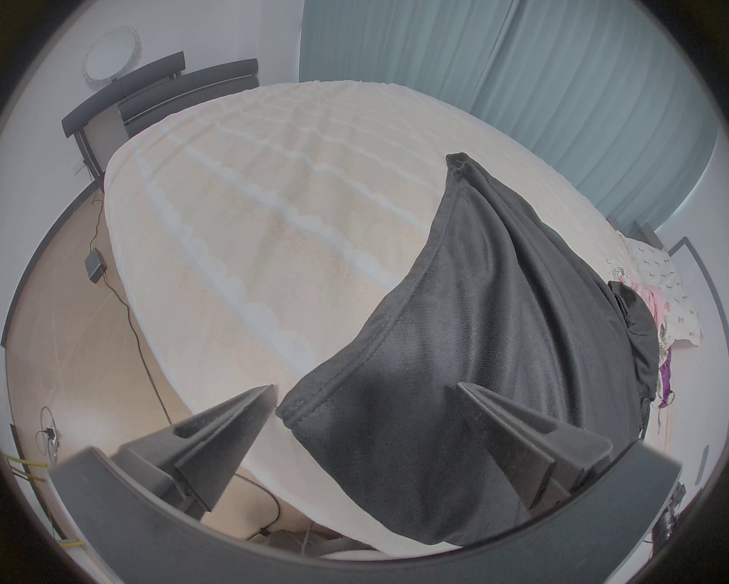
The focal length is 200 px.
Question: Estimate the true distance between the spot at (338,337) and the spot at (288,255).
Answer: 69 mm

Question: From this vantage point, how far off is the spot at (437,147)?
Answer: 299 mm

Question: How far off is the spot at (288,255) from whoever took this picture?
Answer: 135 mm

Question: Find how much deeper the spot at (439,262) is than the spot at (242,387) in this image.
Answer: 57 mm

